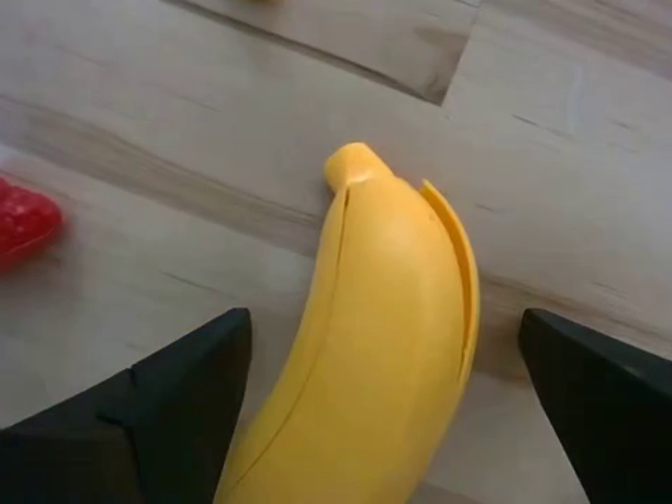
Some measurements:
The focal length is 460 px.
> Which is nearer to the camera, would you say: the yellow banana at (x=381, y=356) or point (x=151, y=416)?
Point (x=151, y=416), I think.
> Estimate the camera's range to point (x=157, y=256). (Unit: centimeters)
11.2 centimeters.
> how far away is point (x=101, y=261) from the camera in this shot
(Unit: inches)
That's 4.4 inches.
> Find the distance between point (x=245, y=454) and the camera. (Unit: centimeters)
Maybe 9.4 centimeters.
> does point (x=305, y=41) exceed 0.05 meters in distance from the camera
Yes
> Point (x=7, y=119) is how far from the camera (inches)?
About 4.3 inches.
